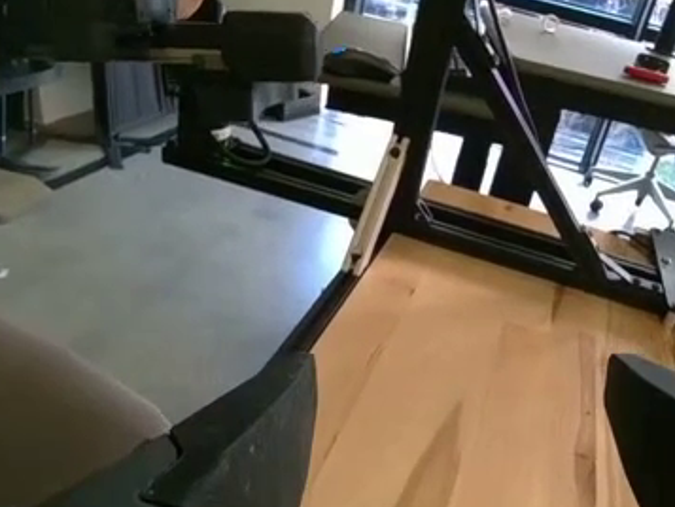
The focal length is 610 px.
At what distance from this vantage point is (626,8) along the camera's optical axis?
3069 mm

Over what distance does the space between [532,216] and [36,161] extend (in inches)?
97.59

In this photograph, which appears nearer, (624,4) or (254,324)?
(254,324)

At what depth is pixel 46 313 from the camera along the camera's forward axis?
183.6 centimetres

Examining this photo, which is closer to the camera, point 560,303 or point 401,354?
point 401,354

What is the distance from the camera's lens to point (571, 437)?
0.437 m

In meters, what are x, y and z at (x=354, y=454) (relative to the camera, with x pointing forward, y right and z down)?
(0.399, 0.012, 0.132)

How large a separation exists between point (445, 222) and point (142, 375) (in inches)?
46.93

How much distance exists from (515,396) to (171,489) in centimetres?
44.5

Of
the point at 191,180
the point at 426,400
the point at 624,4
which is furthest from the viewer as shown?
the point at 624,4

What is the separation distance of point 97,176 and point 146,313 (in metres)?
1.012

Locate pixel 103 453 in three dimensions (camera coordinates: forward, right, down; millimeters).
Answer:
(676, -245, 212)

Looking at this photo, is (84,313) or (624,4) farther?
(624,4)

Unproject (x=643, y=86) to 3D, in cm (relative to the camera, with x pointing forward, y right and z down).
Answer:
(93.4, 49.1, -26.9)

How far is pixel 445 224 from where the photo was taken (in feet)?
2.251

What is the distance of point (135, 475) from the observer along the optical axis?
2.64 inches

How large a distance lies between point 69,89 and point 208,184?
875mm

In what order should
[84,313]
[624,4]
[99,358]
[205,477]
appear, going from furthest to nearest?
[624,4], [84,313], [99,358], [205,477]

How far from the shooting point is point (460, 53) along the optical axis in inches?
23.08

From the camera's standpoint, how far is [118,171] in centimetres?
273.6

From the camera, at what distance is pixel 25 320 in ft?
5.875

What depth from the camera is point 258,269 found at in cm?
219.4

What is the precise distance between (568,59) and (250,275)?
1.391 m
